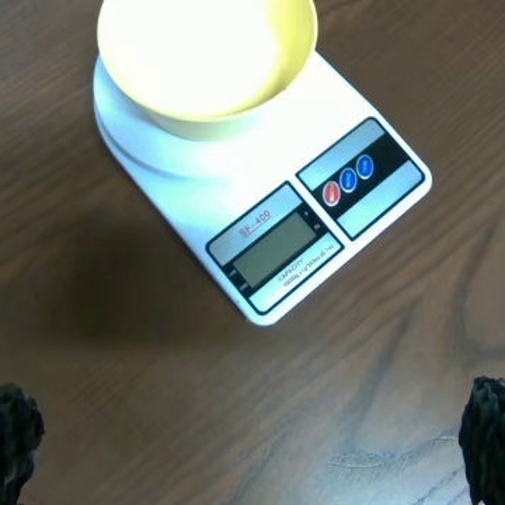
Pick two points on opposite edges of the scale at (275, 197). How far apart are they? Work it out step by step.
Physical size ~ 15.1 cm
Opposite edges: (161, 213), (332, 67)
Size in the image = sqrt((332 - 161)**2 + (213 - 67)**2) = 225 px
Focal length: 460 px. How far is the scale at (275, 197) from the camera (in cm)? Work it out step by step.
Distance from the camera = focal length * physical size / size in the image = 460 * 15.1 / 225 = 30.9 cm
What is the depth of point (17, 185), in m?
0.310
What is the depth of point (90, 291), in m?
0.290
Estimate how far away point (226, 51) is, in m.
0.285
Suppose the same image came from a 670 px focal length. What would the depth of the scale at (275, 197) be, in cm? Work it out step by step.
Distance from the camera = focal length * physical size / size in the image = 670 * 15.1 / 225 = 45.0 cm
